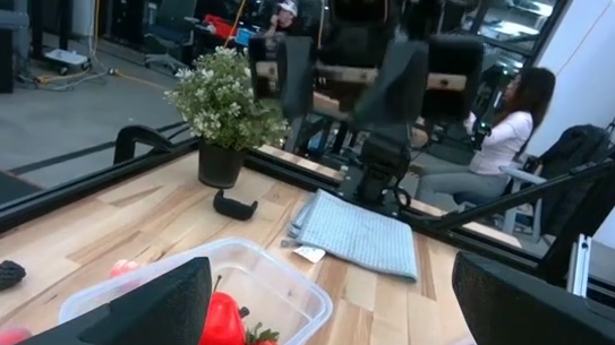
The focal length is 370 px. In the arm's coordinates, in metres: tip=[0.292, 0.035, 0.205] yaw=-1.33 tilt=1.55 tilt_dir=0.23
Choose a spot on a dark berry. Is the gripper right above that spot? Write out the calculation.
Dark berry: pixel (7, 275)
Going straight down, the gripper lands: below the image
Error right in the image ≈ -0.216 m
Error up in the image ≈ 0.176 m
Image right, in the arm's axes = (cos(yaw), sin(yaw)) = (cos(-1.33), sin(-1.33)) = (0.238, -0.971)
Image up, in the arm's axes = (-sin(yaw), cos(yaw)) = (0.971, 0.238)
Move = error right · image right + error up · image up = -0.216 · (0.238, -0.971) + 0.176 · (0.971, 0.238) = (0.119, 0.252) m
Goal = tip + move = (0.292, 0.035) + (0.119, 0.252) = (0.411, 0.287) m
Distance to move = √(0.119² + 0.252²) = 0.279 m
Lined up (within 0.02 m)? 0.279 ≥ 0.02, so no
